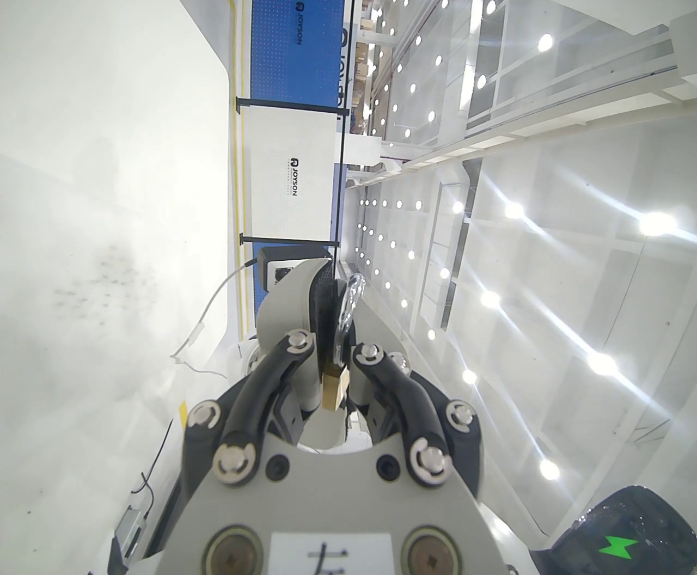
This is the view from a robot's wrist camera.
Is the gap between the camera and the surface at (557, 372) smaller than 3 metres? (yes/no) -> No.
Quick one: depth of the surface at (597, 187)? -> From the lens, the surface at (597, 187) is about 3.49 metres away.
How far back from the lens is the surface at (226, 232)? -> Relative to the camera, the surface at (226, 232) sits at a depth of 0.59 metres.
